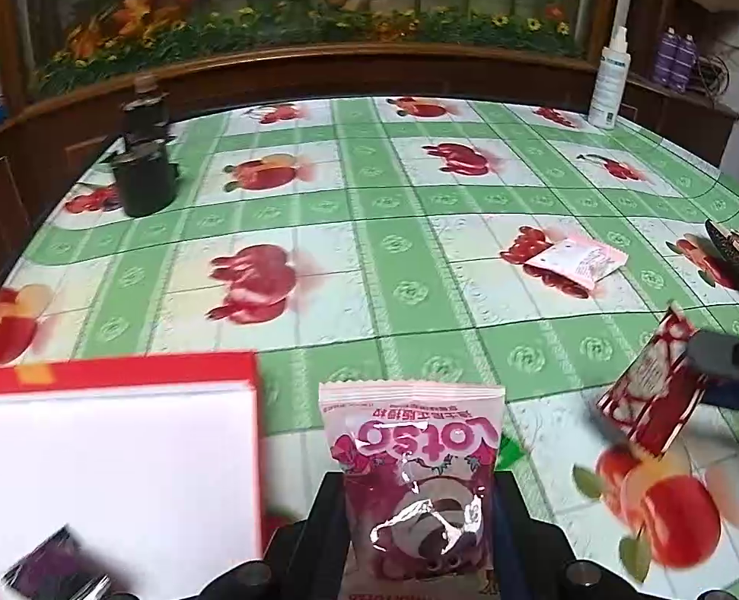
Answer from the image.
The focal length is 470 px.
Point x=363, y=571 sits 10.6 centimetres from the camera.
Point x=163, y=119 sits 56.5 centimetres from the camera.
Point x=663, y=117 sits 123.8 centimetres from the camera.
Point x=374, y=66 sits 120.5 centimetres from the camera.
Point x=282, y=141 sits 52.6 centimetres from the camera.
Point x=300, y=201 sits 40.5 centimetres from the camera.
